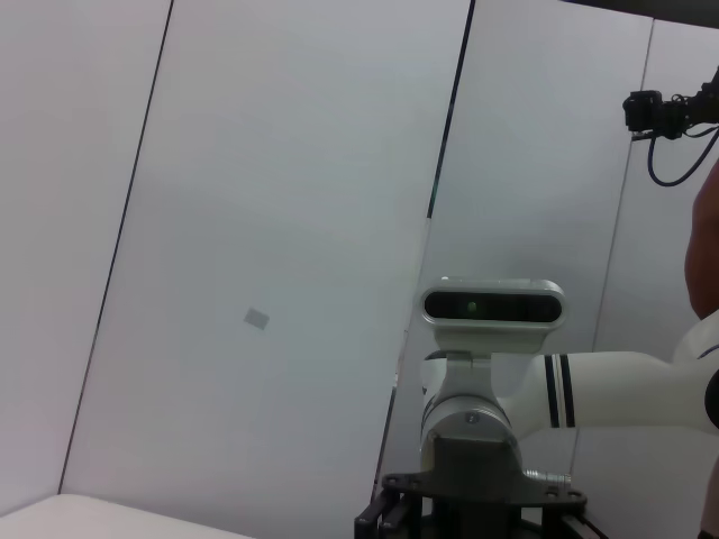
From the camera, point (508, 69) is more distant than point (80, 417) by 56.7 cm.
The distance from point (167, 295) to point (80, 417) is 17.9 cm.
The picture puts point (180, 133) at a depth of 86.5 cm.
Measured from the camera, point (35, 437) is 75.6 cm away.
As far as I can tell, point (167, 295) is 85.8 cm from the camera.
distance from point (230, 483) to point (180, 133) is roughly 44.4 cm
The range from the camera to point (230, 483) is 85.7 cm.
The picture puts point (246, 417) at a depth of 86.5 cm.
